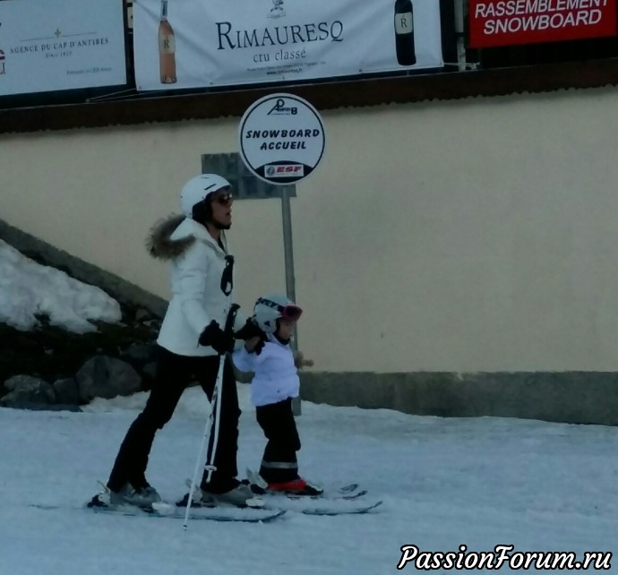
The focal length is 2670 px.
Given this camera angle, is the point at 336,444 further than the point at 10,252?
No

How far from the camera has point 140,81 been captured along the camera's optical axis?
21312 mm

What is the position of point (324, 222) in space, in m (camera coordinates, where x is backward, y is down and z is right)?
(-19.91, -0.48, 0.12)

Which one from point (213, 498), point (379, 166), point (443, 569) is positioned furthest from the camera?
point (379, 166)

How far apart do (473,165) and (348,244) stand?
1.24 m

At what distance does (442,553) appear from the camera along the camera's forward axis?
448 inches

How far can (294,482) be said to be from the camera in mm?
13859

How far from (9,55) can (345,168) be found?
398cm

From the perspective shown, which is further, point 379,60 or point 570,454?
point 379,60

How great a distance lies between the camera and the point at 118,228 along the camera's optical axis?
21359 millimetres

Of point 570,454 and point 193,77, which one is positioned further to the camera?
point 193,77

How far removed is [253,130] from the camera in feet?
58.0

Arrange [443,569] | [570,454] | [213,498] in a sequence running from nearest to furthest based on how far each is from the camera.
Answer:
[443,569] → [213,498] → [570,454]

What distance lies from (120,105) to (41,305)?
1.70 m

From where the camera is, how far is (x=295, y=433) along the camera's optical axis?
14008 millimetres

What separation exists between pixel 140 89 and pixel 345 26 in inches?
85.2

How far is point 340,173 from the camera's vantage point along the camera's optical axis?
1981cm

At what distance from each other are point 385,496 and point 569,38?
600cm

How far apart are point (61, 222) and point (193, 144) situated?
1695 millimetres

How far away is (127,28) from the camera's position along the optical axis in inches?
850

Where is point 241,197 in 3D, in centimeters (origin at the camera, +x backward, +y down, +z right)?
(-1998, -67, -51)

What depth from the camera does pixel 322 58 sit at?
20062mm

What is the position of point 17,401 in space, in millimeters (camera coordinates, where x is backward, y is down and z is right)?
(-18844, 805, -2056)
